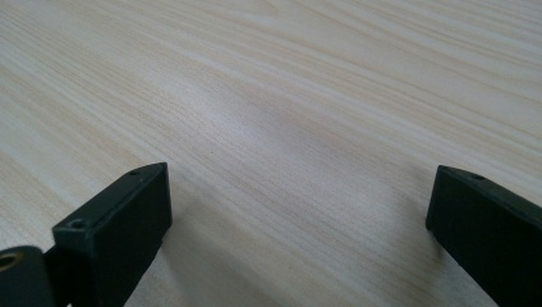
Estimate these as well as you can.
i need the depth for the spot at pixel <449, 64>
Roughly 5.3in from the viewpoint.

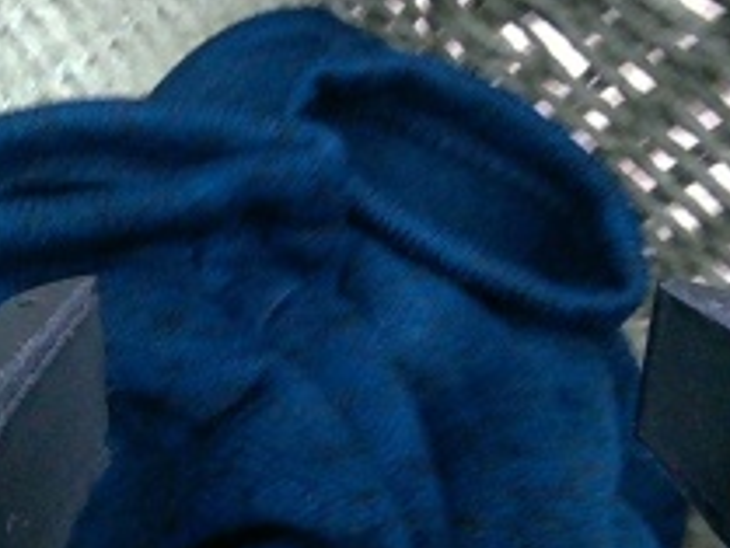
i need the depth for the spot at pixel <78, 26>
Roughly 9.4in from the viewpoint.

